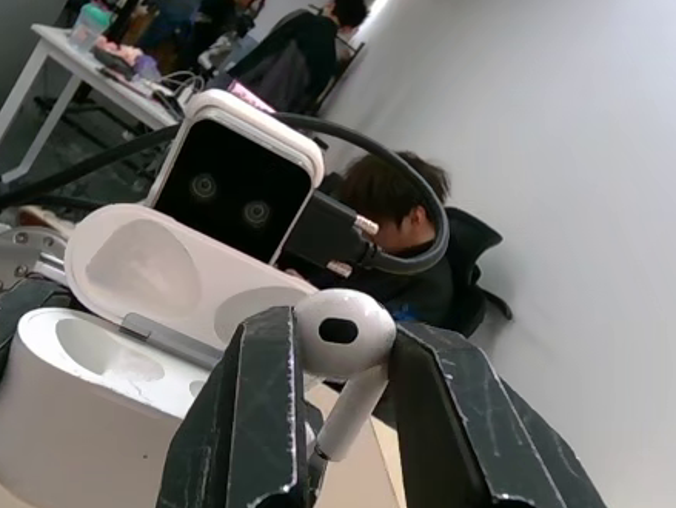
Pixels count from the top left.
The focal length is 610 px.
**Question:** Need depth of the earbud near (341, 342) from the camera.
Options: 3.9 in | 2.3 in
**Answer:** 3.9 in

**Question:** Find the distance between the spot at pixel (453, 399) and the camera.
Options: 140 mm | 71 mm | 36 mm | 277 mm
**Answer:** 71 mm

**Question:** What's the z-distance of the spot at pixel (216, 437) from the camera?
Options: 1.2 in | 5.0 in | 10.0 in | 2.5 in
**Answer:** 2.5 in

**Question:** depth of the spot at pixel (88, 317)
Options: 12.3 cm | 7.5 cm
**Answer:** 12.3 cm

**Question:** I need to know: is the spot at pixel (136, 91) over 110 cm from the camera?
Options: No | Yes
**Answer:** Yes

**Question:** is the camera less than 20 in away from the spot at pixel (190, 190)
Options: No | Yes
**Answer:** Yes

